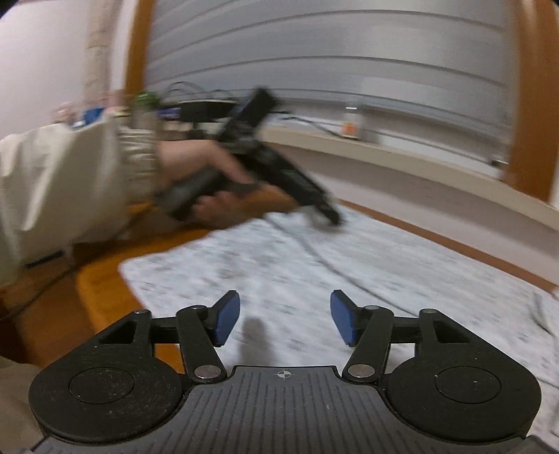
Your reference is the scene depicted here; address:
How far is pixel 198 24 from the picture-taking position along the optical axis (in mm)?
704

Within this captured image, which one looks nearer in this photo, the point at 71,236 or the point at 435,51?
the point at 71,236

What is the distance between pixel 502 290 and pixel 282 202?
0.326m

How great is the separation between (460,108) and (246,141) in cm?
39.6

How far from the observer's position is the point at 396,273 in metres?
0.234

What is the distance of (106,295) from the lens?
0.595 ft

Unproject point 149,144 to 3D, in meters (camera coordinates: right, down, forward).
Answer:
(-0.157, -0.107, 0.258)

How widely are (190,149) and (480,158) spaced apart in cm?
49.5

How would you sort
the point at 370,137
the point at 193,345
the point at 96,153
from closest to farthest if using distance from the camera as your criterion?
the point at 193,345 → the point at 96,153 → the point at 370,137

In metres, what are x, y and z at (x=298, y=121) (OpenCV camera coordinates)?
(0.031, -0.272, 0.572)

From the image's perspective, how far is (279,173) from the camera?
0.292m

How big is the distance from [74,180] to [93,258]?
86 millimetres

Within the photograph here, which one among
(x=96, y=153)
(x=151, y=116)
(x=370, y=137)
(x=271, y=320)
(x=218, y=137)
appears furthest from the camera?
(x=151, y=116)

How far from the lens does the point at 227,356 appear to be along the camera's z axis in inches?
5.76

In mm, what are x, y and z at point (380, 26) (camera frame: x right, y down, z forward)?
(199, -440, 387)

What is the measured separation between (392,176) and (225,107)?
0.477 meters

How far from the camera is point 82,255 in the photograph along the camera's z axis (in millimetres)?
228

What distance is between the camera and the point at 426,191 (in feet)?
1.285

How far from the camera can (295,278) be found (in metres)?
0.221

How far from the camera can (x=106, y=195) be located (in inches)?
9.02

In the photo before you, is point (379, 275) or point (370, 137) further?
point (370, 137)

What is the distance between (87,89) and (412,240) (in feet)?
7.223
